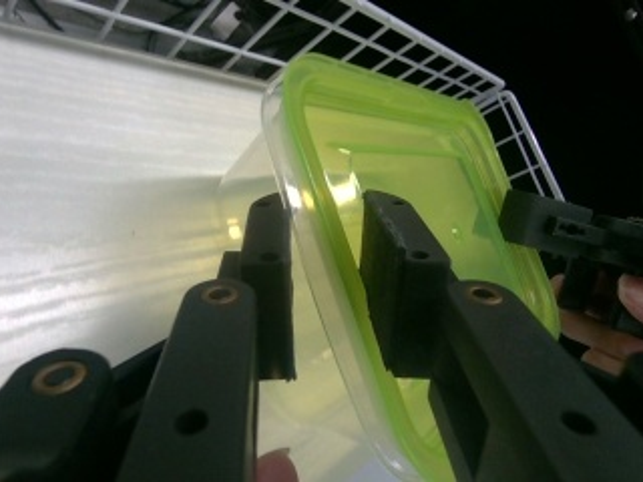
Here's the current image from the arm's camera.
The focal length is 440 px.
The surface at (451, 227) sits 18.9cm from the camera.
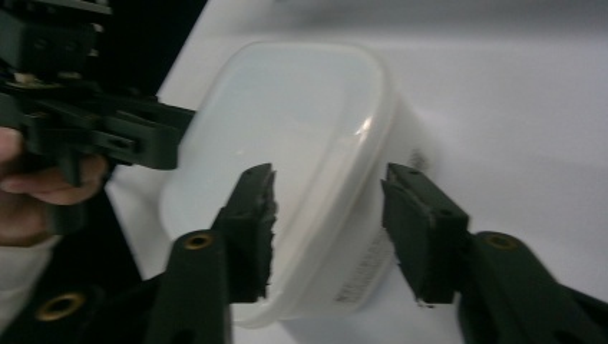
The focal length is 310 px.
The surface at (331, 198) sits 10.0cm from the camera.
